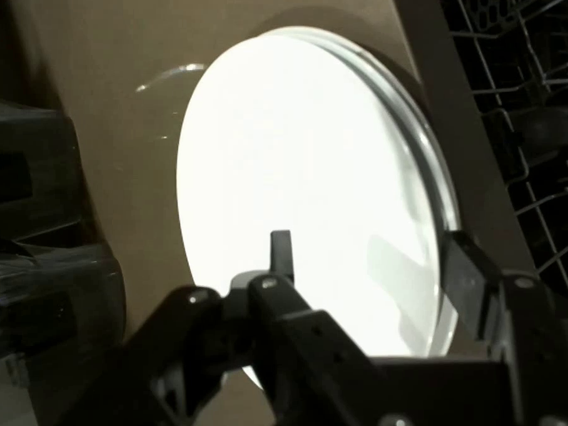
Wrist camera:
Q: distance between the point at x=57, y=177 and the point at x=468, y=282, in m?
roughly 0.542 m
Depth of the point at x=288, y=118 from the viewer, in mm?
It's roughly 218 mm from the lens.
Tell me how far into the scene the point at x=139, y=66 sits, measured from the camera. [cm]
The camera is 39.8 cm from the point at x=139, y=66.
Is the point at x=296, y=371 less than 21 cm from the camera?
yes
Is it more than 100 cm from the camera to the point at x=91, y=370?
no
